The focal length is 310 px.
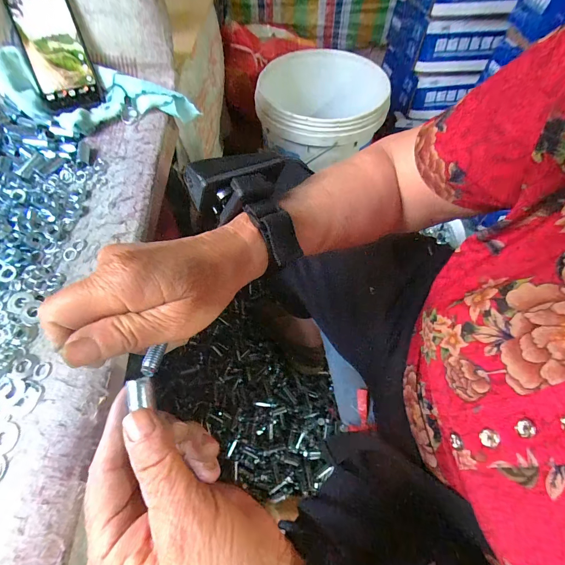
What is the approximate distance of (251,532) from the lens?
14.9 centimetres

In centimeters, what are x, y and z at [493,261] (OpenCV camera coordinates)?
(16.1, -1.6, 24.4)

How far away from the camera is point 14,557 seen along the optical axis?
0.627 feet

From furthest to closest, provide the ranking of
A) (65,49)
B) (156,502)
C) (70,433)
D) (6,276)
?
1. (65,49)
2. (6,276)
3. (70,433)
4. (156,502)

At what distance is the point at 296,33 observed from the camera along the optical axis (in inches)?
42.07

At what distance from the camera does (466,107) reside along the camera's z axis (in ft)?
0.733

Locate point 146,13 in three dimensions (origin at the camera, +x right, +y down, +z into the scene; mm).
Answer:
(-189, -372, 412)

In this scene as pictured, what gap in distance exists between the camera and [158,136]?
0.397 m

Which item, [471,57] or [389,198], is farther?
[471,57]

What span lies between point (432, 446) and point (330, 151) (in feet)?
1.970

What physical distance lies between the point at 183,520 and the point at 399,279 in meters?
0.353

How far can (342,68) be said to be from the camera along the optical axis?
0.802 m

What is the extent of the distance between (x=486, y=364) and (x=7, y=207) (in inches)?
18.53

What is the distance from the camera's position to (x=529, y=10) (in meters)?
0.666

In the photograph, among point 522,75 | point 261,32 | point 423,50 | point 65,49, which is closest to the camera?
point 522,75

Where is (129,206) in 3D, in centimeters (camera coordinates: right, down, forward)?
(-17.2, -8.5, 33.5)

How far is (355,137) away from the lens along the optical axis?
26.43 inches

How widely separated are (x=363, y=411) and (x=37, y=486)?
1.135 ft

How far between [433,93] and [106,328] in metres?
1.064

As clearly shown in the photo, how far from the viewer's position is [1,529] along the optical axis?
0.198m

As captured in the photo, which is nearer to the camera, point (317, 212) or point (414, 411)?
point (317, 212)

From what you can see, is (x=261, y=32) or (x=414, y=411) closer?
(x=414, y=411)

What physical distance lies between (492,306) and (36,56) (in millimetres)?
579
